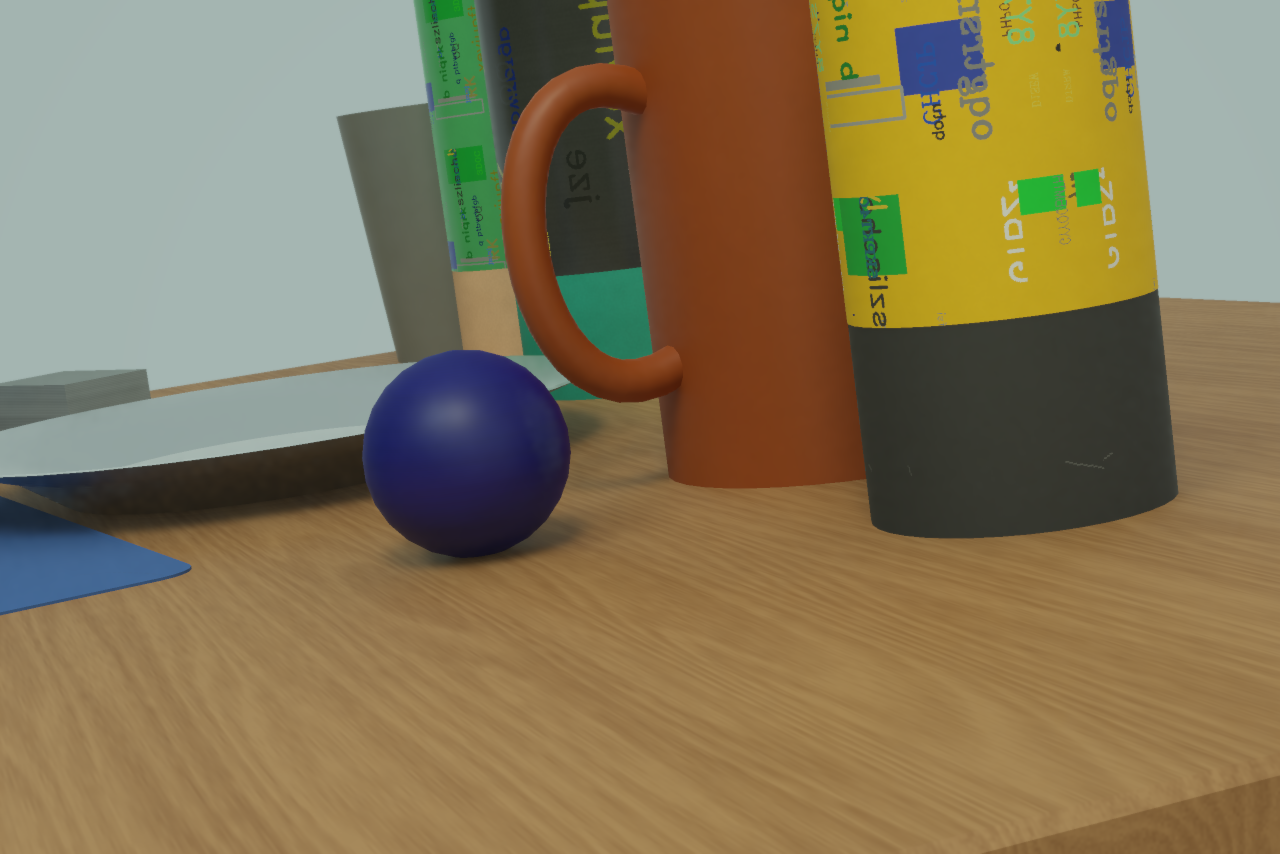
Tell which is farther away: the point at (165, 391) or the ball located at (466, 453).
The point at (165, 391)
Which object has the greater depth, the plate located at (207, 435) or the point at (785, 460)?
The plate located at (207, 435)
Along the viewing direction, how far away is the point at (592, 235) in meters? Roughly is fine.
~0.70 m
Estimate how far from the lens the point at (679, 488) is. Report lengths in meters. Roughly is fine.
~0.51 m
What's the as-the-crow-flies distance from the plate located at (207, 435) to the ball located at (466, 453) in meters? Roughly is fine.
~0.26 m
